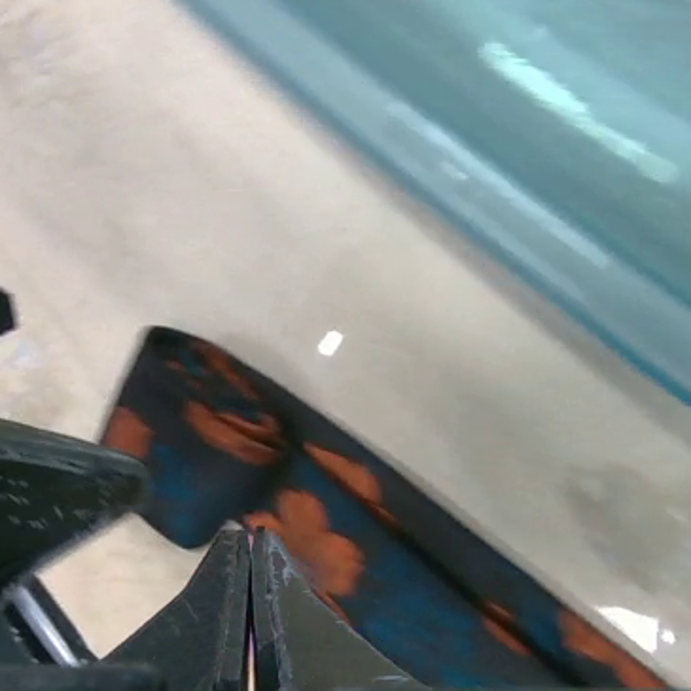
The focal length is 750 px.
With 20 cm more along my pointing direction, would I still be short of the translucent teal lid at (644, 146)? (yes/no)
No

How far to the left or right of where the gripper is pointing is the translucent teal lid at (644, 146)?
Right: 10.0 cm

